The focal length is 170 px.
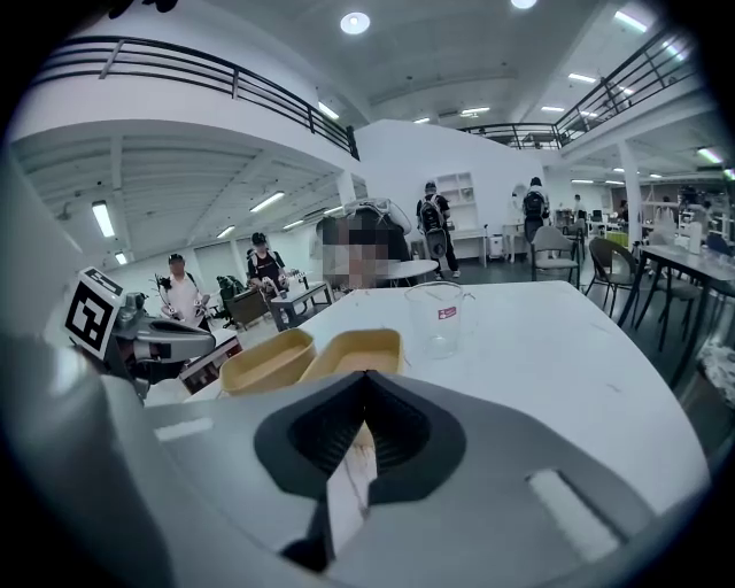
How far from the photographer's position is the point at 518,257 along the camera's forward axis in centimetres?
288.2

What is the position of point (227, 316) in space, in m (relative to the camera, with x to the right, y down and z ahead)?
(-3.342, 0.651, 3.460)

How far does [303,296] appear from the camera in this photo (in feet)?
6.59

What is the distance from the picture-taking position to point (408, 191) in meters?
3.42

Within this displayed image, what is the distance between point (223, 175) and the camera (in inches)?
80.46

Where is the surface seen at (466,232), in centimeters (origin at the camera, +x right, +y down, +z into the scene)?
(200.1, -115.2, 317.6)

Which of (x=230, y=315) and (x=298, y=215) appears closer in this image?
(x=230, y=315)

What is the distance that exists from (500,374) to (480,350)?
0.05 metres

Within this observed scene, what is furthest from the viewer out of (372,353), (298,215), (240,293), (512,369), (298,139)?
(298,215)

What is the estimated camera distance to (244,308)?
3195 millimetres

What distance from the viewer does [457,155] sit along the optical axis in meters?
2.79

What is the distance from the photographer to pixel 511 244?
2.77 meters

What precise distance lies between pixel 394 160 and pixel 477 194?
75.36 inches

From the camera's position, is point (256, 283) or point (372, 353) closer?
point (372, 353)

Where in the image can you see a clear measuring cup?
(436, 317)

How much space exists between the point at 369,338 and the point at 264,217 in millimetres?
5829

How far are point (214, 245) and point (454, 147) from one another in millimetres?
7122

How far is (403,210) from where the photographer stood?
360.5 cm
